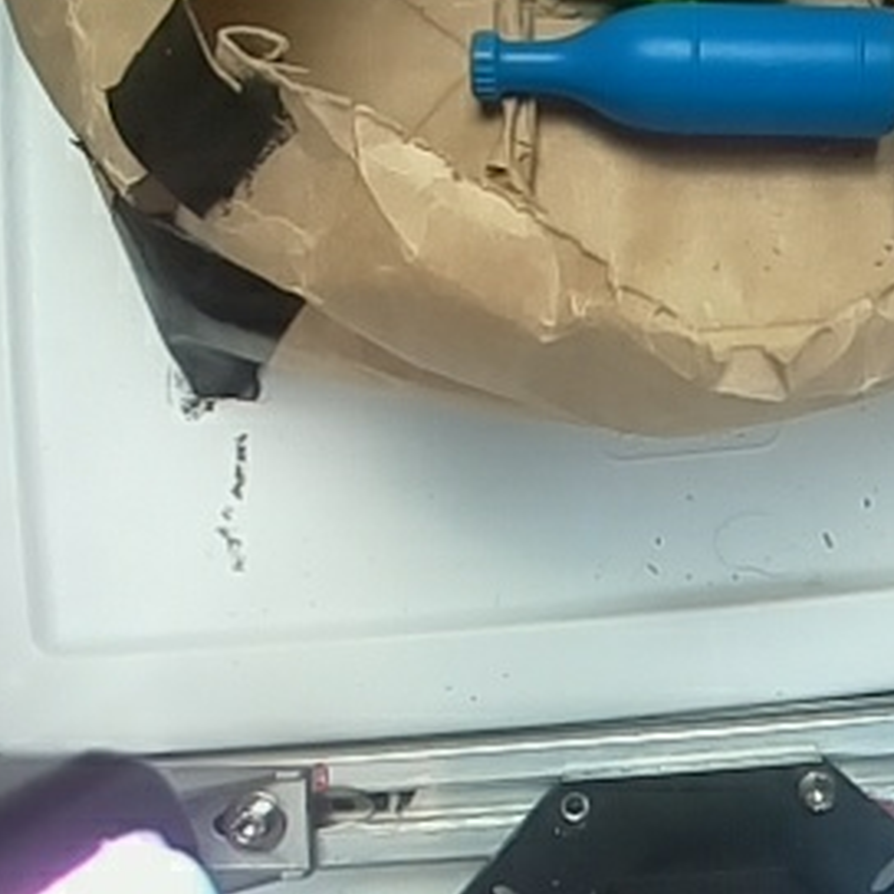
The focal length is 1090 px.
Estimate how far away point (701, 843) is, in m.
0.254
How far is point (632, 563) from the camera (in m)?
0.277
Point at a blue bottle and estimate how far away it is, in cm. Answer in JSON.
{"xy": [760, 70], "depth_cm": 26.2}
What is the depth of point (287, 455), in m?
0.281
